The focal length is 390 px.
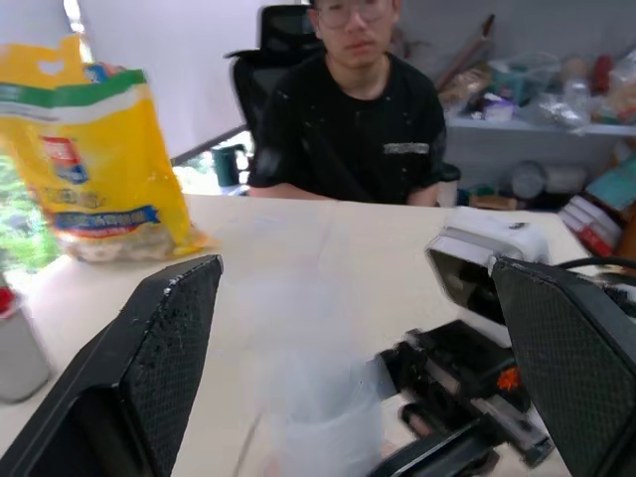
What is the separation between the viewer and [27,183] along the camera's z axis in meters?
0.481

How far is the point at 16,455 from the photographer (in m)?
0.052

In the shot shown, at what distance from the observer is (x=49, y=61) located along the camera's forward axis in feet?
1.402

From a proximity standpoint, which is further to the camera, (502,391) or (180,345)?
(502,391)

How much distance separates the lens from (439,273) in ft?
0.702

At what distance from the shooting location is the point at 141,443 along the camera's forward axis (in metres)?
0.062

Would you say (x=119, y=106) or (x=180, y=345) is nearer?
(x=180, y=345)

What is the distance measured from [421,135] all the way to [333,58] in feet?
0.906

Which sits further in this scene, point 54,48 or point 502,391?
point 54,48

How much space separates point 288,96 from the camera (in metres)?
0.871

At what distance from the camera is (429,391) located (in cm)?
20.9

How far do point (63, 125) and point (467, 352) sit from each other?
0.465 meters

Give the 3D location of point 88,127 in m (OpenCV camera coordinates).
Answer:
(-0.254, -0.129, 0.432)

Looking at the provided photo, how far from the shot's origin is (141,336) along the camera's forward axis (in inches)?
2.48

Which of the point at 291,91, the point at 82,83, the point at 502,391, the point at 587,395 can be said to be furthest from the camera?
the point at 291,91

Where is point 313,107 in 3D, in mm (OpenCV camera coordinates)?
(-7, -301, 870)

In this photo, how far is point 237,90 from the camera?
3.742 feet

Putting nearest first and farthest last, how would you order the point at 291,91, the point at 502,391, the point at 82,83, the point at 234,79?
1. the point at 502,391
2. the point at 82,83
3. the point at 291,91
4. the point at 234,79

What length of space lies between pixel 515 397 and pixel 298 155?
31.52 inches

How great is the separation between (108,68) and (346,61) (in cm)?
49.8

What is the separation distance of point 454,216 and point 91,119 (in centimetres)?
41.4

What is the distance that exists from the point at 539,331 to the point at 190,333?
7.3cm

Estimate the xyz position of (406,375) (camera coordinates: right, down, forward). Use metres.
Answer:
(0.052, 0.077, 0.225)
